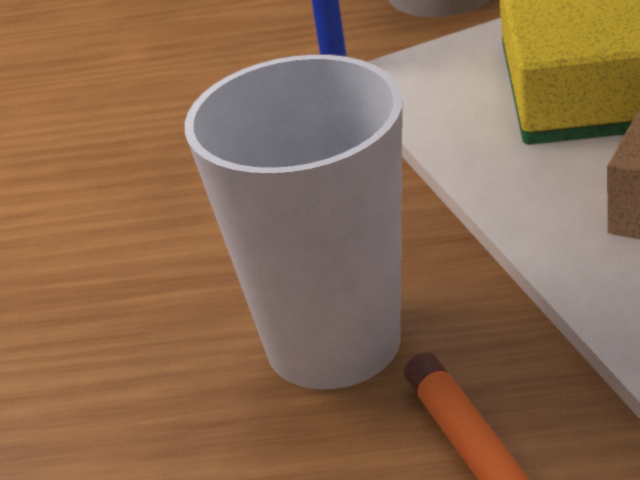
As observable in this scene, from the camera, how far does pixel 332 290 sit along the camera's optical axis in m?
0.449

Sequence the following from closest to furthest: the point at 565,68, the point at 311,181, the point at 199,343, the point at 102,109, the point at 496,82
the point at 311,181 → the point at 199,343 → the point at 565,68 → the point at 496,82 → the point at 102,109

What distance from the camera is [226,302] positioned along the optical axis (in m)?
0.532

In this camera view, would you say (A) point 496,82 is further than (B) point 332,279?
Yes

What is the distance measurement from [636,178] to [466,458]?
0.442ft

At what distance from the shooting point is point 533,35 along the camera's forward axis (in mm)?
573

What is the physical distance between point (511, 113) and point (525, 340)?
5.78 inches

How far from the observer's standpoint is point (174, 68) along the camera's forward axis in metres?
0.696

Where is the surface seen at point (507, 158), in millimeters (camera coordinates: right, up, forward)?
(82, 36, 573)

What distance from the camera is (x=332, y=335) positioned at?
18.27 inches

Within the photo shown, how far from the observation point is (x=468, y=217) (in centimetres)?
54.4

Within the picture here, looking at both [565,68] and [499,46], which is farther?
[499,46]

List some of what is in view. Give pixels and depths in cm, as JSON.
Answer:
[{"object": "cup", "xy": [312, 215], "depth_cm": 42.5}]

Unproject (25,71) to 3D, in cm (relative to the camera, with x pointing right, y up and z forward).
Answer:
(-16.1, 9.2, 71.6)

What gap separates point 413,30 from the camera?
693 millimetres

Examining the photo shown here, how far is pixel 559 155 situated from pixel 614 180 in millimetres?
68

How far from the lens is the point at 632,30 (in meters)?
0.565
